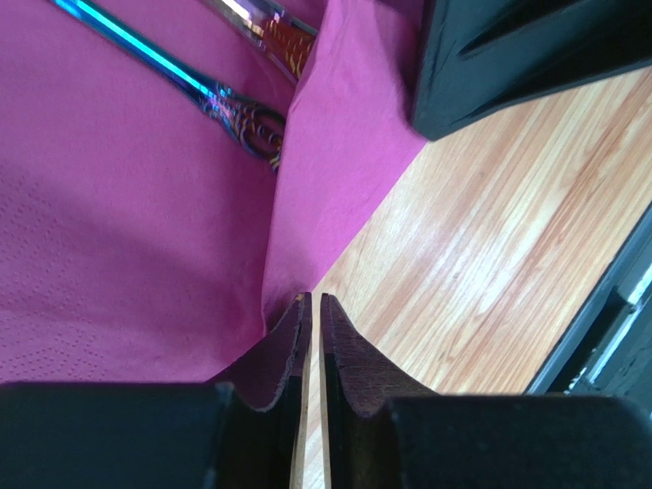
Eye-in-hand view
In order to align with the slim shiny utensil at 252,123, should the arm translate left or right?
left
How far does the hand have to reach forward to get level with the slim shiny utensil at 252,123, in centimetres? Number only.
3.4
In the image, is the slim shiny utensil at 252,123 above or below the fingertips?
above
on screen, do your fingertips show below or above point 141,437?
above
